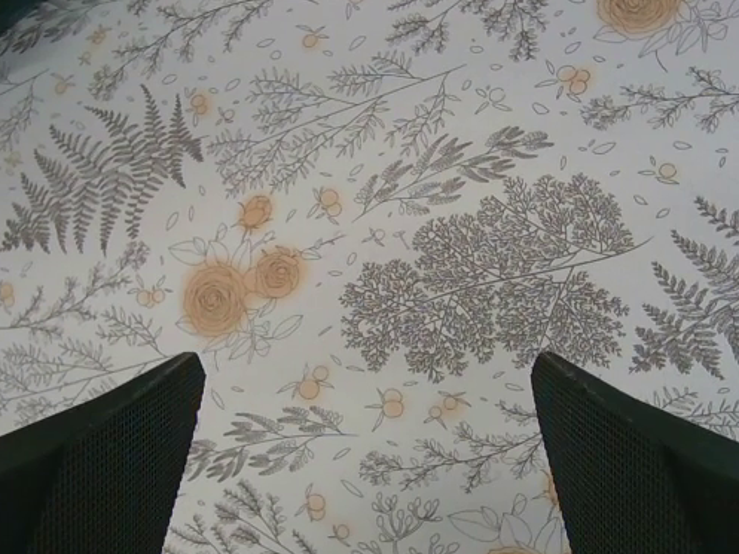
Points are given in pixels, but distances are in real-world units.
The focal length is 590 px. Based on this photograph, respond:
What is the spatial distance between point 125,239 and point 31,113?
0.12 metres

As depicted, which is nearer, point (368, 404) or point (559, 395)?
point (559, 395)

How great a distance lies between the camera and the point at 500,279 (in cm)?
29.9

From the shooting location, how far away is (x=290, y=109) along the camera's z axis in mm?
343

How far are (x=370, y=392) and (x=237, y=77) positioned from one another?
20.5cm

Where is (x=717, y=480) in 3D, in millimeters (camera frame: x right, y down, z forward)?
(43, 25, 70)

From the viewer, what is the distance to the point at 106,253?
1.189ft

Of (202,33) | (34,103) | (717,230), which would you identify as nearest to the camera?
(717,230)

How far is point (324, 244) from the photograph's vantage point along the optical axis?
0.33 m

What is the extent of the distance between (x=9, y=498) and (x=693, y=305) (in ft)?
0.93

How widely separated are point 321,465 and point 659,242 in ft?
0.67

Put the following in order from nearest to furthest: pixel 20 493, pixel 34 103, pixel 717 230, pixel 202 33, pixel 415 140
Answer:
1. pixel 20 493
2. pixel 717 230
3. pixel 415 140
4. pixel 202 33
5. pixel 34 103

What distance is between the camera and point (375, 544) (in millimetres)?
296

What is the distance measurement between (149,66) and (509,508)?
0.34m

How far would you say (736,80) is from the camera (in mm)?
283

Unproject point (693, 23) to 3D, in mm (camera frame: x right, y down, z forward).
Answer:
(162, -127, 292)

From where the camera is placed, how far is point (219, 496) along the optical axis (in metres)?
0.32

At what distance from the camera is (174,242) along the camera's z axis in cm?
35.1

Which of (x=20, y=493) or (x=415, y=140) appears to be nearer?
(x=20, y=493)

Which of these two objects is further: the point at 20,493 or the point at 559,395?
the point at 559,395

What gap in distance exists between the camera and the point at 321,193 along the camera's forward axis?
1.085 feet

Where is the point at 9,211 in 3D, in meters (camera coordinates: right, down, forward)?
(-0.239, -0.044, 0.387)

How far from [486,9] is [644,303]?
0.584 ft
